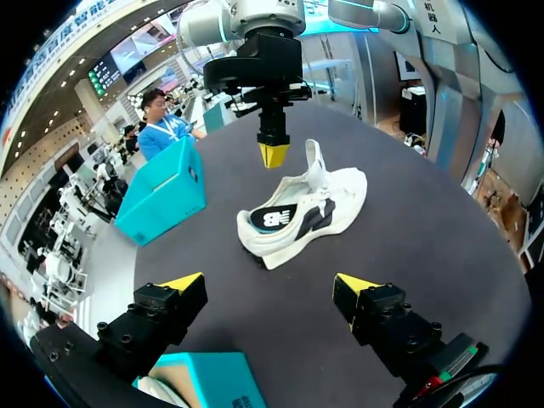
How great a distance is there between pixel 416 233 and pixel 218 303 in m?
0.427

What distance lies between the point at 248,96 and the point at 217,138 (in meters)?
0.749

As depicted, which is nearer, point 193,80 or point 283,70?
point 283,70

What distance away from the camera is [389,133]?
1.642m

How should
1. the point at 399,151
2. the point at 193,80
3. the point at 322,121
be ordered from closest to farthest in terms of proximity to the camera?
the point at 399,151 < the point at 322,121 < the point at 193,80

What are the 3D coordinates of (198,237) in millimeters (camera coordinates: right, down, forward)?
(-194, 79, 454)

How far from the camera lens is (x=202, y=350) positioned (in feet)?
0.830

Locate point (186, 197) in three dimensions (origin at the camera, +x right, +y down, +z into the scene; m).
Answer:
(-0.241, -0.031, 0.478)

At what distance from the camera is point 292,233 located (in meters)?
0.290

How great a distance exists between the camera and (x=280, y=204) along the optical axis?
1.104 feet

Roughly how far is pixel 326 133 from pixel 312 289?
0.516 m

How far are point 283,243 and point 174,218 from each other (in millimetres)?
383

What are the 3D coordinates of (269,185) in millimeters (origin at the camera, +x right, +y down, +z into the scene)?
(-1, -62, 492)

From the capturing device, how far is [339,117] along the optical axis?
63.6 cm

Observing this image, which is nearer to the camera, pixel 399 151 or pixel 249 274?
pixel 249 274

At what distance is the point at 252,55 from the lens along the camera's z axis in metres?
0.139

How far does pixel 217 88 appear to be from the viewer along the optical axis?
0.535 ft

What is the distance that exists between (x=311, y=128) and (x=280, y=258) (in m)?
0.523

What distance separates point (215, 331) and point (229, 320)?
1.56 inches

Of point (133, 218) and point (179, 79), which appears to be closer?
point (133, 218)

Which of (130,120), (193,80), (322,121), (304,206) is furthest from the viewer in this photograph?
(130,120)

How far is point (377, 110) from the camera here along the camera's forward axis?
1.582 m

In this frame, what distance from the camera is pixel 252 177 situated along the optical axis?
545 mm
